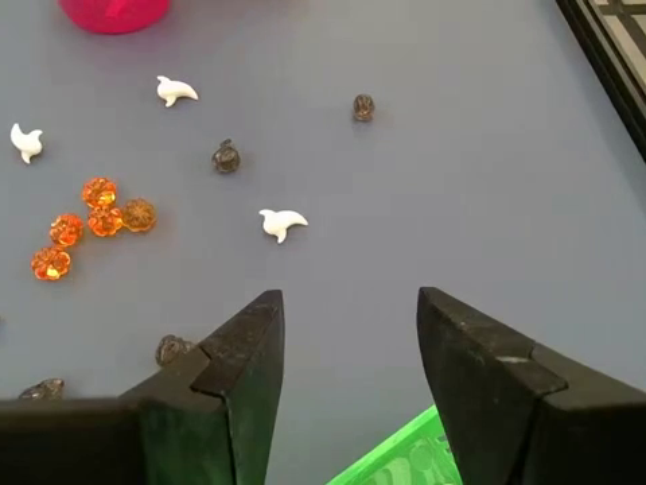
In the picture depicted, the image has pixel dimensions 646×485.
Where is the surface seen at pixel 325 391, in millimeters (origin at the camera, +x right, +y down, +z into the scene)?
(1, 90, 266)

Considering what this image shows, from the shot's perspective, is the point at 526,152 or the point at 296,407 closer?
the point at 296,407

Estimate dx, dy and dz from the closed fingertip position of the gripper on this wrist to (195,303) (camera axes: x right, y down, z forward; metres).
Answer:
(-0.090, 0.021, 0.174)

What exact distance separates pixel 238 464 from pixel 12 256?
11.70 inches

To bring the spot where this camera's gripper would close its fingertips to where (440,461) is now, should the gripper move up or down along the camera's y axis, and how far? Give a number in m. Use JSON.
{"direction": "down", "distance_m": 0.104}

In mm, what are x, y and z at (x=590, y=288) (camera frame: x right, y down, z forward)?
(187, 32, 312)

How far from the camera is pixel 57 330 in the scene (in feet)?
0.882

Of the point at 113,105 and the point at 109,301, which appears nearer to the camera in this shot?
the point at 109,301

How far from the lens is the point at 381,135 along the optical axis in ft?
1.180

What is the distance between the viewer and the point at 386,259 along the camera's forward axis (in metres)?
0.310

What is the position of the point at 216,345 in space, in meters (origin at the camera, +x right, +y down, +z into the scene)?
(-0.019, 0.018, 0.076)

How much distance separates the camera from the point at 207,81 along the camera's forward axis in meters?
0.372

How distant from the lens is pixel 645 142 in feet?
1.224

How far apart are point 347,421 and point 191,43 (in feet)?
1.120

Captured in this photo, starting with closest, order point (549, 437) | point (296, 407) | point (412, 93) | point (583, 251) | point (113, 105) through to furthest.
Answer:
point (549, 437)
point (296, 407)
point (583, 251)
point (113, 105)
point (412, 93)

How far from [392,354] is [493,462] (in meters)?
0.211

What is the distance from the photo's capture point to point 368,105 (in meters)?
0.359

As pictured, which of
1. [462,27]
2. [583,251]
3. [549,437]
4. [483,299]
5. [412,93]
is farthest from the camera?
[462,27]

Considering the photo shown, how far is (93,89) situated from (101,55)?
0.040 metres

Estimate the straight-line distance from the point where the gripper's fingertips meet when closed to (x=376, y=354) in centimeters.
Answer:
18.0

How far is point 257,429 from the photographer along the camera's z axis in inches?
3.08

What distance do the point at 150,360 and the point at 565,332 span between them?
27.0 centimetres

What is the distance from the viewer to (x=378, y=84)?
0.386 meters

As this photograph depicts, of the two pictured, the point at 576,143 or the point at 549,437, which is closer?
the point at 549,437

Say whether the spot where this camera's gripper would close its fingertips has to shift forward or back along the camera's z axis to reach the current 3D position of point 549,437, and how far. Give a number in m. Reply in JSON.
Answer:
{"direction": "back", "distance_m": 0.052}

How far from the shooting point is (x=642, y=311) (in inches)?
12.13

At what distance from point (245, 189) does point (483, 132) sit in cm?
20.3
